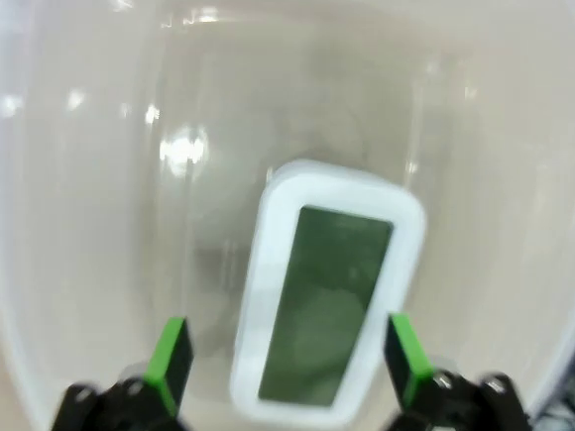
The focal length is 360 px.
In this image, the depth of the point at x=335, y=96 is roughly 17.8 centimetres.
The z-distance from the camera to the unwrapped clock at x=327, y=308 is 15.7 centimetres.
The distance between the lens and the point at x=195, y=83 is 17.6 centimetres.
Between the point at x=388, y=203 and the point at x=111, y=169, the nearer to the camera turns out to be the point at x=388, y=203.
